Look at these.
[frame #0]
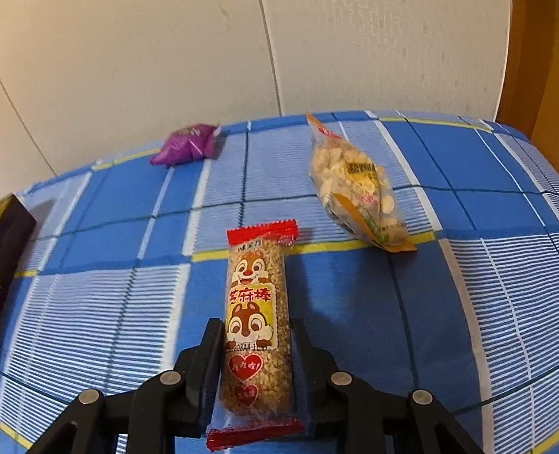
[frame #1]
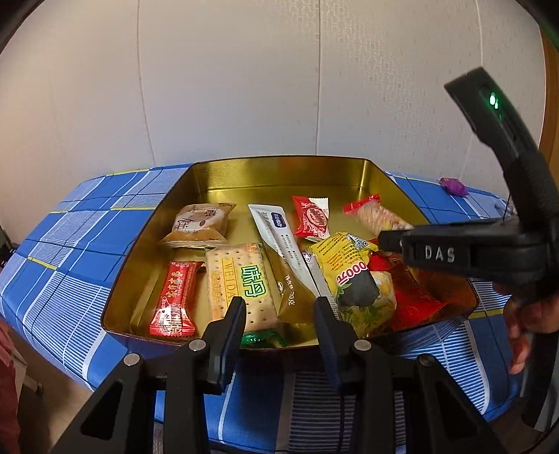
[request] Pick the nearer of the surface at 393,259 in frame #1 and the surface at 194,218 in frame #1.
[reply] the surface at 393,259 in frame #1
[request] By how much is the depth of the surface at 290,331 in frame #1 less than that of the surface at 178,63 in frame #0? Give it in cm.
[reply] 12.6 cm
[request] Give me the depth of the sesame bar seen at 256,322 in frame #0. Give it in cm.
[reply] roughly 10.7 cm
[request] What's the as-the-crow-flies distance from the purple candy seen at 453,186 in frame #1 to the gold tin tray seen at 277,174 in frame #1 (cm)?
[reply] roughly 34.5 cm
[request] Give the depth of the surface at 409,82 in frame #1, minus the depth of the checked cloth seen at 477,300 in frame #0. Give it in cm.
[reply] 19.5 cm
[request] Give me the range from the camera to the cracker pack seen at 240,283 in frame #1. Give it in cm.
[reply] roughly 16.9 cm
